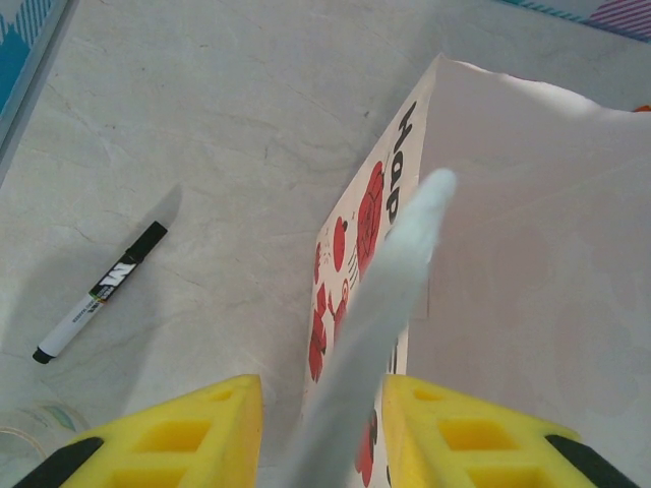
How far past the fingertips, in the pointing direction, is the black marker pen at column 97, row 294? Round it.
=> 21 cm
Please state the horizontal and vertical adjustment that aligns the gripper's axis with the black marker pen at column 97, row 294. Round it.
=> 19 cm to the left / 11 cm down
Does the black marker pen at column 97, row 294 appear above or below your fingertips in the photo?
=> above
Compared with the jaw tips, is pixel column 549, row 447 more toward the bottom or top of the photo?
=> bottom
